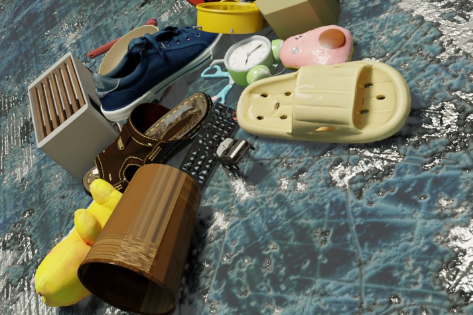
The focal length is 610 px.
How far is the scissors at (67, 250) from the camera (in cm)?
97.5
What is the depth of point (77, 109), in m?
1.09
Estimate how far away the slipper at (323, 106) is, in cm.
80.8
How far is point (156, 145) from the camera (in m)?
0.95
